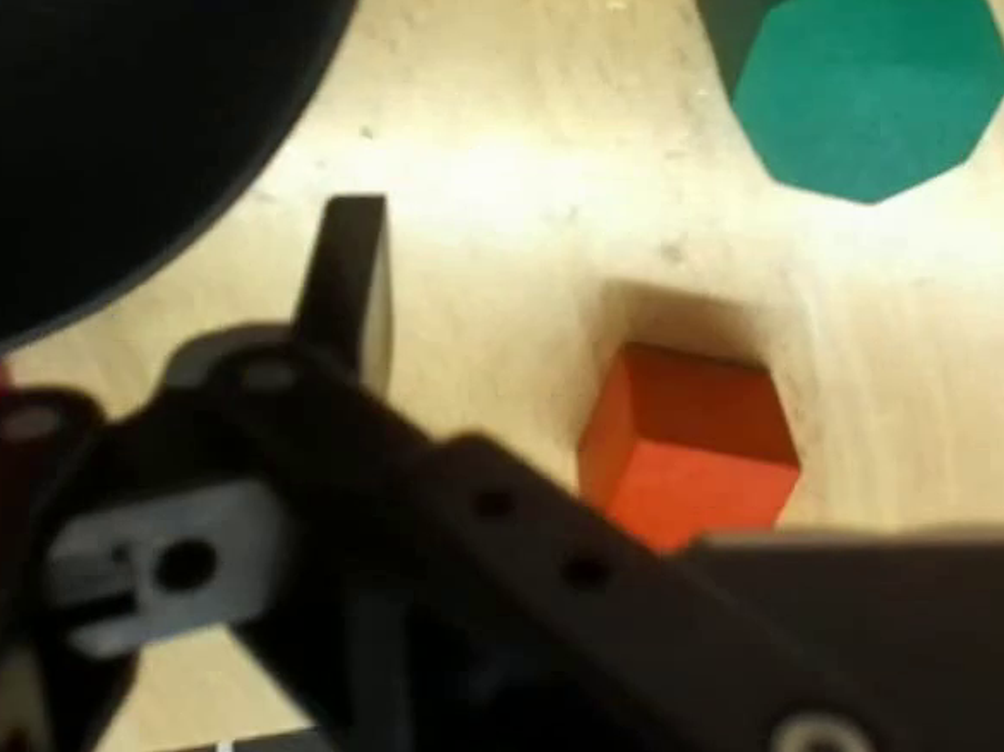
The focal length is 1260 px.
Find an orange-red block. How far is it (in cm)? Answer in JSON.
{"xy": [687, 454], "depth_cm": 22.2}
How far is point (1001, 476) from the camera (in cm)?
26.5
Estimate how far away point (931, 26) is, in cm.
17.8
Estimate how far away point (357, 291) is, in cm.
13.3
